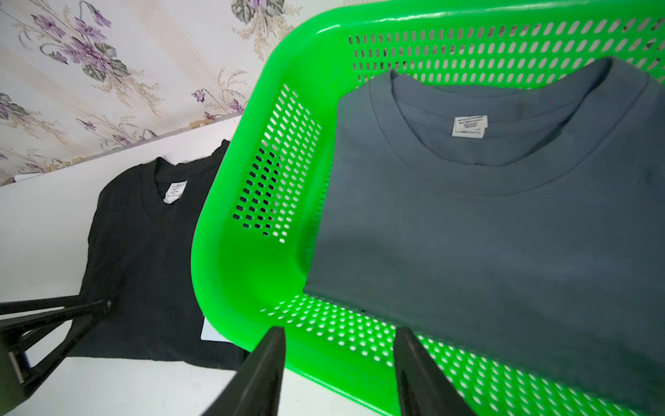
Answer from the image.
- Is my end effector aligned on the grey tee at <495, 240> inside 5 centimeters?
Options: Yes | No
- No
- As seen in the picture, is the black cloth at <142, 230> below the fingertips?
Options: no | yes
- no
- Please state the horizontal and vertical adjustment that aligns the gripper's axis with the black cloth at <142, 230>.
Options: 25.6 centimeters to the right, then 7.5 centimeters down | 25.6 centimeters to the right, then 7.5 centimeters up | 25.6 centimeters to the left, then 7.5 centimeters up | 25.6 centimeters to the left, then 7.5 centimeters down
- 25.6 centimeters to the left, then 7.5 centimeters down
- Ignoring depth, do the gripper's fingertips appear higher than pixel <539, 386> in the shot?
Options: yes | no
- yes
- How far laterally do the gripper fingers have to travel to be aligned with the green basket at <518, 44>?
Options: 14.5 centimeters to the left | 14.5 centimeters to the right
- 14.5 centimeters to the right
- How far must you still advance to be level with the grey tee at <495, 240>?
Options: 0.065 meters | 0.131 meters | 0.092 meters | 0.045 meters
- 0.092 meters
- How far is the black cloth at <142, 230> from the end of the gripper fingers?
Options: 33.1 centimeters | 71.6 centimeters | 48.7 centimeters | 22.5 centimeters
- 33.1 centimeters
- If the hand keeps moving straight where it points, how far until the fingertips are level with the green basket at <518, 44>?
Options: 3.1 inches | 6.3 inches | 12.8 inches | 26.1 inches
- 6.3 inches
